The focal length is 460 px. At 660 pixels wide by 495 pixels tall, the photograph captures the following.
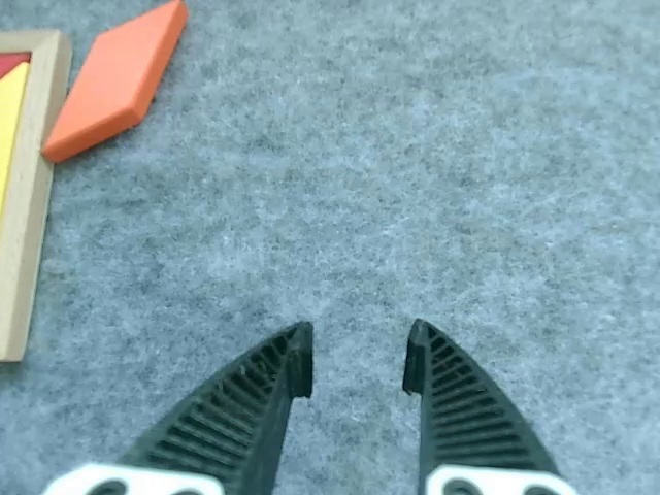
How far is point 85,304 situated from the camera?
0.15 meters

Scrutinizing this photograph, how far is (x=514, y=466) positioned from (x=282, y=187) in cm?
11.1

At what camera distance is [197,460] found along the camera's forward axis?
0.08m

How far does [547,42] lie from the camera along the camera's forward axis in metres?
0.17

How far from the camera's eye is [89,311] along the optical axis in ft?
0.50

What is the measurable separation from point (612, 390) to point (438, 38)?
0.13 meters

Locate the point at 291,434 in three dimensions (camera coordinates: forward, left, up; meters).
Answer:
(0.139, 0.015, -0.056)

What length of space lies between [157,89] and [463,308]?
0.14m

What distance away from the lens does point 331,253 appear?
15.3cm

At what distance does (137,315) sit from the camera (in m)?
0.15

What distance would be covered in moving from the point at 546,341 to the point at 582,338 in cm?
1.1

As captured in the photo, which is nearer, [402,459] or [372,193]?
[402,459]

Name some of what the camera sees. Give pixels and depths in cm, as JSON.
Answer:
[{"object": "orange parallelogram", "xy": [116, 76], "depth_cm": 16.5}]

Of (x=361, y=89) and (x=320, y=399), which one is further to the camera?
(x=361, y=89)

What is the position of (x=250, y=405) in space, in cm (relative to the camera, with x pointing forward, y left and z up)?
(9.6, 1.9, -3.2)

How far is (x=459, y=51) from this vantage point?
0.562 ft

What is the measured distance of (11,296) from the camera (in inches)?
5.72
